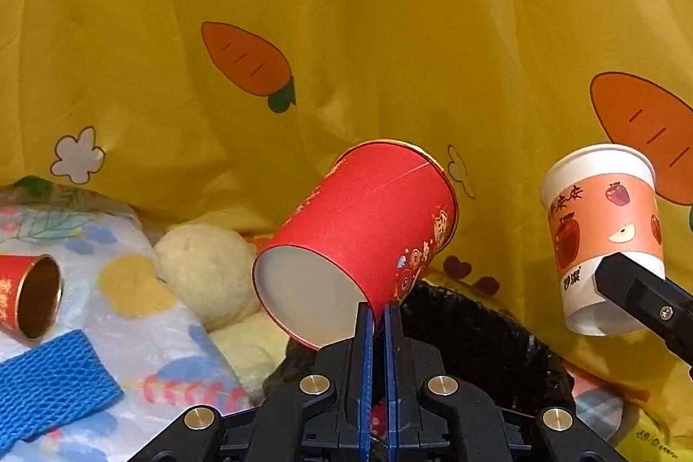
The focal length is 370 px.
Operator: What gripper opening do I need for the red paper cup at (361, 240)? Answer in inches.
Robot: 2.0 inches
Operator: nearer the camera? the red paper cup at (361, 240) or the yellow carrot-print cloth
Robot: the red paper cup
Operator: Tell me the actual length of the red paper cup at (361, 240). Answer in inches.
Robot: 3.9 inches
